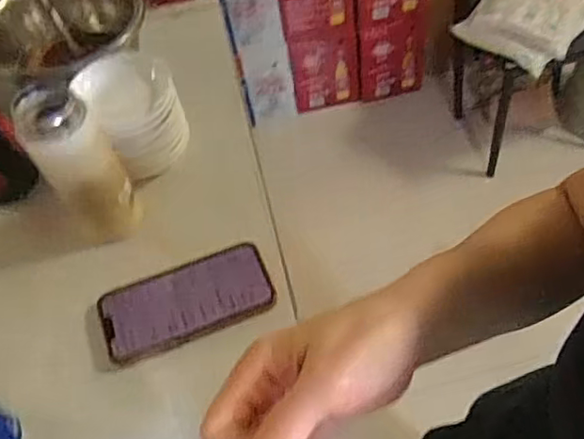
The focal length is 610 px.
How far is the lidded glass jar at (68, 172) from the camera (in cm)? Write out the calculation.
Opposite edges: (28, 88), (126, 236)
Actual size across the view ≈ 15.5 cm
Size in pixels = sqrt((126 - 28)^2 + (236 - 88)^2) = 178 px
Depth = focal length * actual size / size in pixels = 610 * 15.5 / 178 = 53.1 cm
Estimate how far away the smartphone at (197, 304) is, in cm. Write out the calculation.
Opposite edges: (102, 334), (268, 273)
Actual size across the view ≈ 15.5 cm
Size in pixels = sqrt((268 - 102)^2 + (334 - 273)^2) = 177 px
Depth = focal length * actual size / size in pixels = 610 * 15.5 / 177 = 53.4 cm
